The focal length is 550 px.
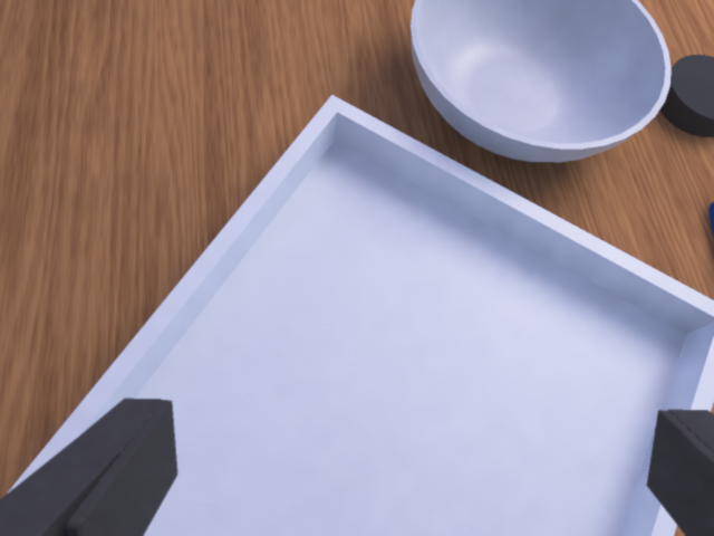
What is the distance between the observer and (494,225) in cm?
27.2

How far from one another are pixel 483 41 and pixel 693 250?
16.2 centimetres

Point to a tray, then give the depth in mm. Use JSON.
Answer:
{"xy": [408, 357], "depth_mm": 243}

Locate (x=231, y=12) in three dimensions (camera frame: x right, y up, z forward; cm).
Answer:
(-7.3, 14.8, 32.0)

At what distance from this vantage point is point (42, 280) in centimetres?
24.5

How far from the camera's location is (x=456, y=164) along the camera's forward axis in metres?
0.26

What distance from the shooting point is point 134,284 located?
0.815ft

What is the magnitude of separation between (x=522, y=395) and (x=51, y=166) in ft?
0.81

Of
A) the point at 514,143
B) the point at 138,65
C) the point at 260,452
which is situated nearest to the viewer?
the point at 260,452

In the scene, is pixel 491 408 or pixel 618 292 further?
pixel 618 292

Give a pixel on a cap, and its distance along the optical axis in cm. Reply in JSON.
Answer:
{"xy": [692, 96], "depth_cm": 30.6}

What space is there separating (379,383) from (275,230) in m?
0.09

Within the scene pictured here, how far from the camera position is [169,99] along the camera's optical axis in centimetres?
29.1

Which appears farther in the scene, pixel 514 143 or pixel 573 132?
pixel 573 132

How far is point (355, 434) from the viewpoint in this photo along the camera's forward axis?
0.23 metres

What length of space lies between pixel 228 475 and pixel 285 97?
0.19 meters

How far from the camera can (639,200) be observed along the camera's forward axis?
0.29 metres

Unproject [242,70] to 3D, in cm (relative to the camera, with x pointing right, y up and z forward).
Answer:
(-6.3, 10.9, 30.3)

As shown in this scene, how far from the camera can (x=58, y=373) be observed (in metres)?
0.23

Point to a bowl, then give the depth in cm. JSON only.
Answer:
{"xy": [541, 73], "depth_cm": 31.8}
